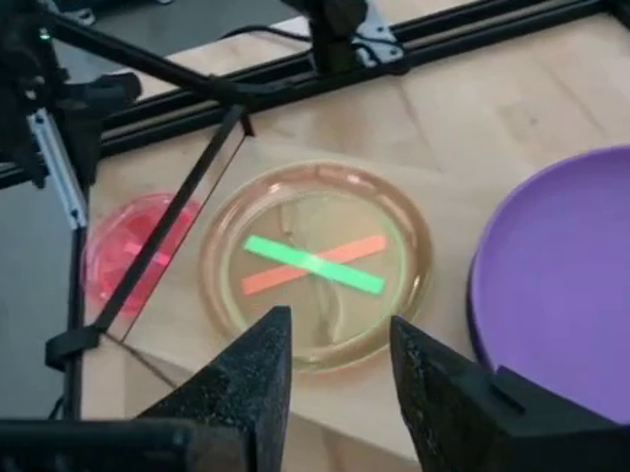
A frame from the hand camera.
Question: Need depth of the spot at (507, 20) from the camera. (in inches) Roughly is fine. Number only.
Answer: 25

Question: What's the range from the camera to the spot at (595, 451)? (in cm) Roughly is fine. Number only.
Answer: 4

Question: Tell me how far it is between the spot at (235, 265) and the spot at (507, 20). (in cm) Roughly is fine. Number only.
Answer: 53

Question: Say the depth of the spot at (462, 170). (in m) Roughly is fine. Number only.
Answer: 0.52

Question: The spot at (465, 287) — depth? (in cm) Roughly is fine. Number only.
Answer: 29

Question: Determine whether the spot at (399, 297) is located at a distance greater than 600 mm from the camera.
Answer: No.

